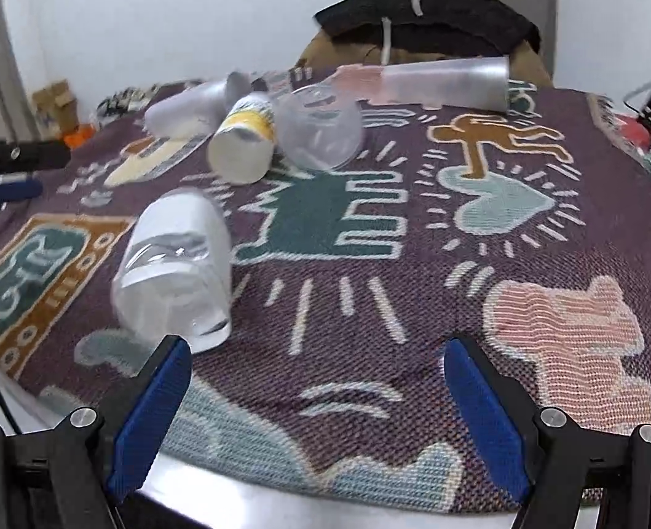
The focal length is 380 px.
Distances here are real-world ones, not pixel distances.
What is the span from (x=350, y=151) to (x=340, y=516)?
308 millimetres

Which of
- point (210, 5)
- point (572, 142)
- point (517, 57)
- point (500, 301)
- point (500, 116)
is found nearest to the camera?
point (500, 301)

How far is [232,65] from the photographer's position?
69.70 inches

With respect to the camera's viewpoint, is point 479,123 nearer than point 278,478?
No

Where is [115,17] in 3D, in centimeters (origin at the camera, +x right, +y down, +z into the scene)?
(-124.7, -143.9, 163.1)

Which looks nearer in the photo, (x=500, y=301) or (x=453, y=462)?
(x=453, y=462)

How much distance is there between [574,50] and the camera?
115.1cm

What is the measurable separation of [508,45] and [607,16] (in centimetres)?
81.3

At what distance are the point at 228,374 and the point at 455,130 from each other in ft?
1.258

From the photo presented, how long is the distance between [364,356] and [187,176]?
295mm

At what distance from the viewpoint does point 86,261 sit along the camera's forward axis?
0.292 metres

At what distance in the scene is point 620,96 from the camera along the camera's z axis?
0.875 meters

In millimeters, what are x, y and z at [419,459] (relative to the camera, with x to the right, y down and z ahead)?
(43, 91, 155)

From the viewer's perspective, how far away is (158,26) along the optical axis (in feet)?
5.423

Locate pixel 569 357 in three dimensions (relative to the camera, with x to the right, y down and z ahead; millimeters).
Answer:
(140, 55, 181)

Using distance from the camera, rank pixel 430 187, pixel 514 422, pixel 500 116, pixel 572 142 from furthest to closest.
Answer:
pixel 500 116
pixel 572 142
pixel 430 187
pixel 514 422

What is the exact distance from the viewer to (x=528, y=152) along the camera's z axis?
1.223 ft

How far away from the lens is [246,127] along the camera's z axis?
0.329 meters

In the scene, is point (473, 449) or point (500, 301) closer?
point (473, 449)

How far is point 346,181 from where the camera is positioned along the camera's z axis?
350 mm

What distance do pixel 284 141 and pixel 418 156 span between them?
0.140m

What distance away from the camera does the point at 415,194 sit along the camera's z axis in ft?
1.060

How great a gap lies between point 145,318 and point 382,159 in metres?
0.283
